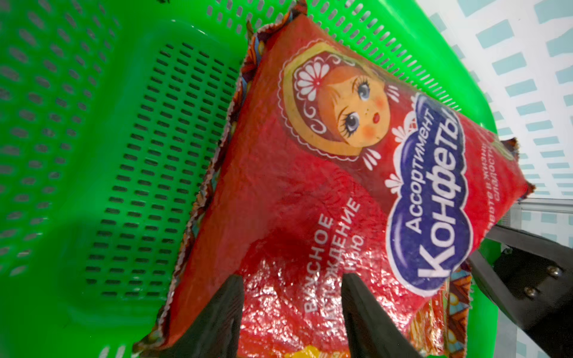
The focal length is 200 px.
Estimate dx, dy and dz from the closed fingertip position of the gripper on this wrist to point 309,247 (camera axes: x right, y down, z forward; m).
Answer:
(0.010, -0.015, 0.007)

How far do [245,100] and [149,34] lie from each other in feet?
0.278

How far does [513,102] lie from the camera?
33.7 cm

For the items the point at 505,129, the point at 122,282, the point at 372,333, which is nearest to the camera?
the point at 372,333

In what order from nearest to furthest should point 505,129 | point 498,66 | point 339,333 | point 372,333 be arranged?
point 372,333 < point 339,333 < point 498,66 < point 505,129

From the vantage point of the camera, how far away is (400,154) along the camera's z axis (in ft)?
0.389

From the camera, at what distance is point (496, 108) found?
0.358 meters

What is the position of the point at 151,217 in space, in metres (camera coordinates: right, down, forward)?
(-0.094, 0.028, 0.137)

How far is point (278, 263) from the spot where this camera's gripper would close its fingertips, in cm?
1.1

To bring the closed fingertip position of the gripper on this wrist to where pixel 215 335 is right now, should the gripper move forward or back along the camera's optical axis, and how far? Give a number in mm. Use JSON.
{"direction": "back", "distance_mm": 33}

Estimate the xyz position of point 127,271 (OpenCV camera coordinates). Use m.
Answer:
(-0.103, 0.059, 0.128)

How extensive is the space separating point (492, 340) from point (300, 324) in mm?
232

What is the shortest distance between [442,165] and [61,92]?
0.214 m

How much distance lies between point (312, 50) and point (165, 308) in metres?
0.156

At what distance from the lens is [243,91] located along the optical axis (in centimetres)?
12.6

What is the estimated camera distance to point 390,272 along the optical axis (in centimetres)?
11.0

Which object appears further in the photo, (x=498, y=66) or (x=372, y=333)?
(x=498, y=66)

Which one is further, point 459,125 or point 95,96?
point 459,125

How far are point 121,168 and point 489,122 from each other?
0.337m

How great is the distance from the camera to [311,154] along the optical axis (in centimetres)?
10.7

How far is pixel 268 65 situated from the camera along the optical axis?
11.7 cm

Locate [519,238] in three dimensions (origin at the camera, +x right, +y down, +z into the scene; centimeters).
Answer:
(18.3, 4.8, 15.8)

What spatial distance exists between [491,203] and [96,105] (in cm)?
25.6

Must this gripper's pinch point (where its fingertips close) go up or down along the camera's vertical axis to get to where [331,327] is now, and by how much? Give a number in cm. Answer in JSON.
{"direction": "down", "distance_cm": 2.4}

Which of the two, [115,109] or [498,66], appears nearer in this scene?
[115,109]

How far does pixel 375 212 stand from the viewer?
0.111 meters

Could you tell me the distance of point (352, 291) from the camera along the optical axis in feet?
0.243
